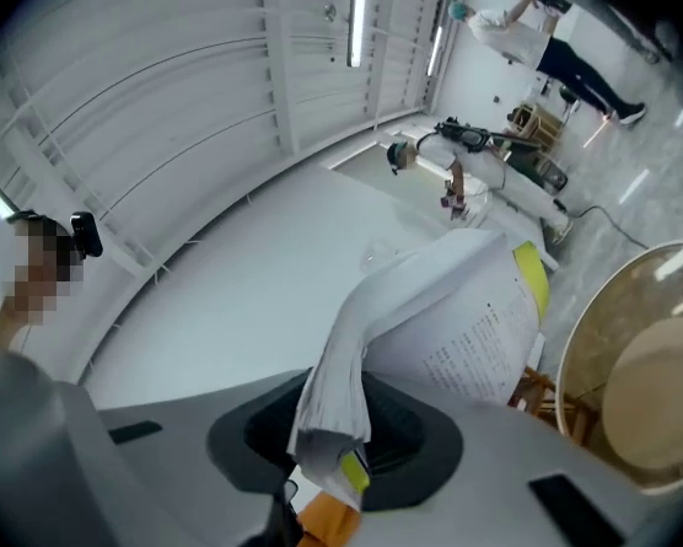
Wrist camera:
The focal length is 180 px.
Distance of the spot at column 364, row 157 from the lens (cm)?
Somewhere near 283.3cm.
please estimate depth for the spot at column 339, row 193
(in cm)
That's 193.6cm.
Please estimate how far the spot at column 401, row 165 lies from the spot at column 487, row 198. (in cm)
About 75.8cm.
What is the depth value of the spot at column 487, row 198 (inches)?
The camera is 48.1in from the spot at column 487, row 198.
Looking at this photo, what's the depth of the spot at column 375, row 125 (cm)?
Close to 301.7cm.
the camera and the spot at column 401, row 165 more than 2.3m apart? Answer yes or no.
No.
